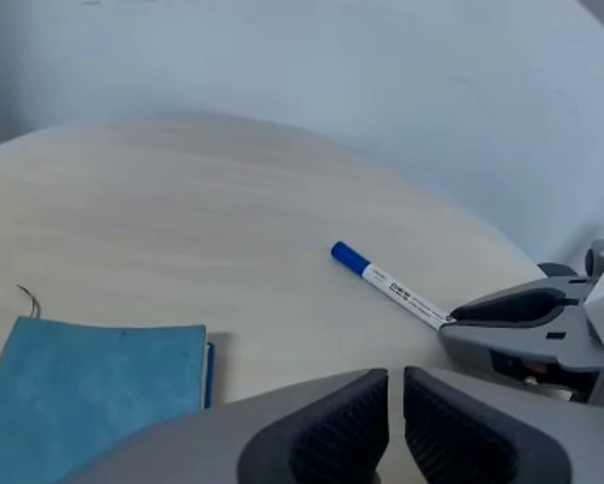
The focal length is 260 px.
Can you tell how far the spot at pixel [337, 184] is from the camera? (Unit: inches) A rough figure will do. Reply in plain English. From the lens, the spot at pixel [337, 184] is about 15 in away.
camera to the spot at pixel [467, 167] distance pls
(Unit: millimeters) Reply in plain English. Measured from the camera, the spot at pixel [467, 167] is 588 mm away.
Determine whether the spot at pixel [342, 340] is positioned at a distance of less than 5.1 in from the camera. No
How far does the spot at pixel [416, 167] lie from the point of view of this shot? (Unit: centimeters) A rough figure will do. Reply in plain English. From the viewpoint of this photo, the spot at pixel [416, 167] is 61 cm away.
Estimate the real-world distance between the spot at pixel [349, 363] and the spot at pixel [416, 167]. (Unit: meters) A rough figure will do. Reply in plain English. The distance separating the spot at pixel [349, 363] and the spot at pixel [416, 167] is roughly 0.59 m.
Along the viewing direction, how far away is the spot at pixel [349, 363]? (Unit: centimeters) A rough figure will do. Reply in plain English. The range from the camera to the spot at pixel [349, 363] is 17 cm.
